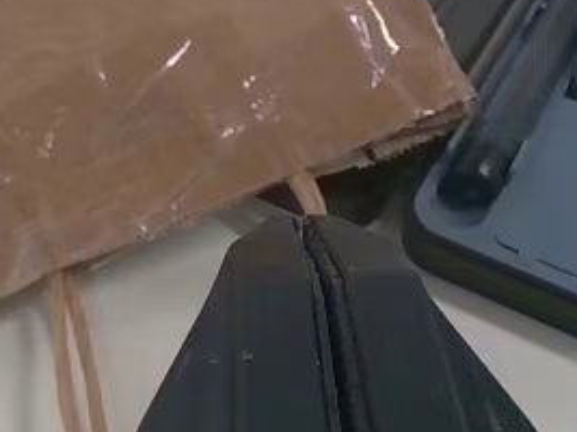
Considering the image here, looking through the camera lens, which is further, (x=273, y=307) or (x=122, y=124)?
(x=122, y=124)

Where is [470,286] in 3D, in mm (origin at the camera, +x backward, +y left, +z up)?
(-239, -49, -19)

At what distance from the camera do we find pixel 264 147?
0.784 feet

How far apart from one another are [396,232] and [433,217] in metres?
0.01

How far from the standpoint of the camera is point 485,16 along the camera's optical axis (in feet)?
1.01

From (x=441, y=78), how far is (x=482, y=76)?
0.04m

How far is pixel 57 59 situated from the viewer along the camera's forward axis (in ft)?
0.78

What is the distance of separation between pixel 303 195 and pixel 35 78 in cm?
8.2

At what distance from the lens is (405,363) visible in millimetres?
68

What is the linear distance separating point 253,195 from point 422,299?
17.5 cm

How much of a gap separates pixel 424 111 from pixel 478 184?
0.03 metres

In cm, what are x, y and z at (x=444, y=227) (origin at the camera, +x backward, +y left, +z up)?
(-23.9, -4.2, -0.3)

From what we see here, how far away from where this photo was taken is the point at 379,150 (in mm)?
250

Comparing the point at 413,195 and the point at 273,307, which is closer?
the point at 273,307

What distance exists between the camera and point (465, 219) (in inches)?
9.48

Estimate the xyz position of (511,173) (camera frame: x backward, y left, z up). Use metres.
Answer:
(-0.249, -0.063, 0.012)

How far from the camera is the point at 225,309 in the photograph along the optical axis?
0.243 feet

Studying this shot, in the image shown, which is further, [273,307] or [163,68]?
[163,68]

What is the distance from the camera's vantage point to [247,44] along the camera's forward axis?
9.69 inches

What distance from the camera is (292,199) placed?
24.7 cm
